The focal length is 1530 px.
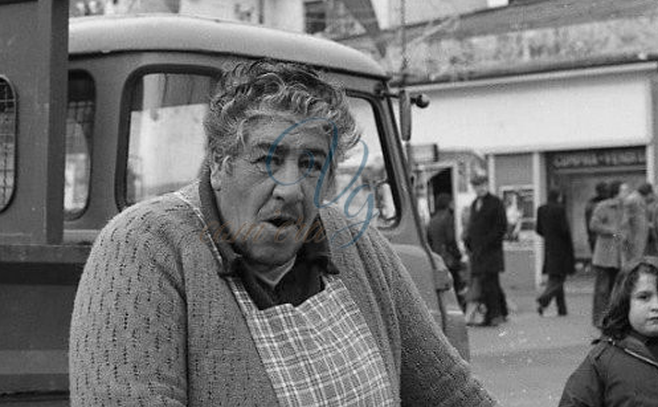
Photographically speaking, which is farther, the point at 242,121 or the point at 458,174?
the point at 458,174

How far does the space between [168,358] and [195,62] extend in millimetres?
4000

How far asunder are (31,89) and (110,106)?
0.73m

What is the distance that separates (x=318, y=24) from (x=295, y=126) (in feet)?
156

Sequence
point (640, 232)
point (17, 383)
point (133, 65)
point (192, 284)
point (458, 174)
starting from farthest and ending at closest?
point (458, 174)
point (640, 232)
point (133, 65)
point (17, 383)
point (192, 284)

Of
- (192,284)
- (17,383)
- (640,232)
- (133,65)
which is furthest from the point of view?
(640,232)

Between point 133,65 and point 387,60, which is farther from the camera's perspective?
point 387,60

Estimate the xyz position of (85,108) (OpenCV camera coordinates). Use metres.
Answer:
(-1.01, -0.40, 6.32)

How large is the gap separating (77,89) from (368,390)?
13.2 ft

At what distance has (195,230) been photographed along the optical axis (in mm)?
2502

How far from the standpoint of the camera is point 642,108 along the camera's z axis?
92.4 ft

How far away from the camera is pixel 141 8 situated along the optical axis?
34.7 ft

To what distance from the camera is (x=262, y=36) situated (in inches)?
261

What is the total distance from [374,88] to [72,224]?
1.67m

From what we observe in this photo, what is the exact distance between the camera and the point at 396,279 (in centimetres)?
281

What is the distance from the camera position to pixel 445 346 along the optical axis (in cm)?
283

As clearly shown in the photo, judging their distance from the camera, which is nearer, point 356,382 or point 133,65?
point 356,382

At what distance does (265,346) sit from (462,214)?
83.8ft

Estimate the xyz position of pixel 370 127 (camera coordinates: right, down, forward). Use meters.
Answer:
(0.19, -0.35, 7.03)

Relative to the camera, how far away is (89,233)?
607cm

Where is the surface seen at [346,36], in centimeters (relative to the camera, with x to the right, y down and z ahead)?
(41, -399, 3650)

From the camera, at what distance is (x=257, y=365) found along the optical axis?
242 cm

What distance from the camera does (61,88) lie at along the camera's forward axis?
538 centimetres
